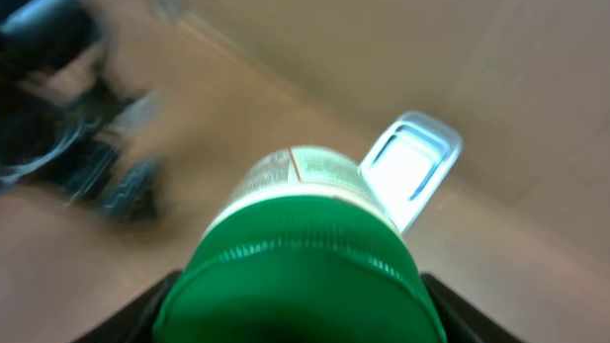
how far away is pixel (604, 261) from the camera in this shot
About 40.9 cm.

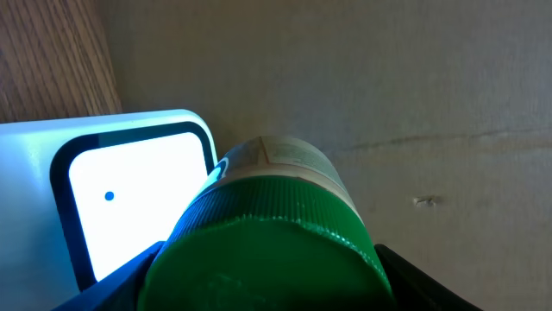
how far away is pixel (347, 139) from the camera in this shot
About 20.7 cm.

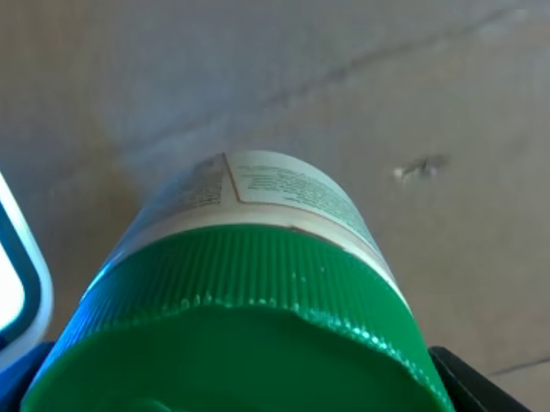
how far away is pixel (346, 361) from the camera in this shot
About 6.5 cm.

